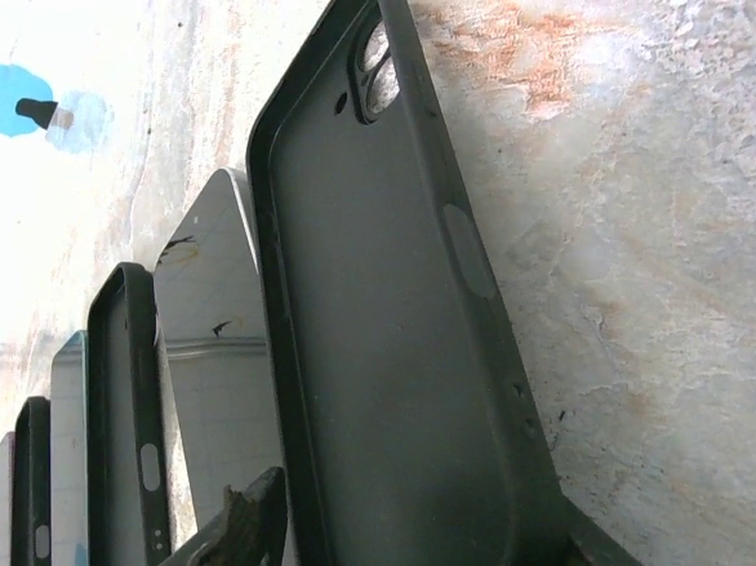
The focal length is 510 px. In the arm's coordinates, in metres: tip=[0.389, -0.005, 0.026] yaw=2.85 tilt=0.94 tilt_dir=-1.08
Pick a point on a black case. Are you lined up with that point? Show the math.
Black case: pixel (427, 502)
Spot straight below the gripper: (420, 489)
Error right in the image ≈ 0.002 m
Error up in the image ≈ -0.002 m
Image right, in the arm's axes = (cos(yaw), sin(yaw)) = (cos(2.85), sin(2.85)) = (-0.958, 0.287)
Image up, in the arm's axes = (-sin(yaw), cos(yaw)) = (-0.287, -0.958)
Move = error right × image right + error up × image up = 0.002 × (-0.958, 0.287) + (-0.002) × (-0.287, -0.958) = (-0.001, 0.002) m
New position = tip + move = (0.389, -0.005) + (-0.001, 0.002) = (0.388, -0.003) m
Length of the move = √((-0.001)² + 0.002²) = 0.002 m
Lined up (within 0.02 m)? 0.002 < 0.02, so yes
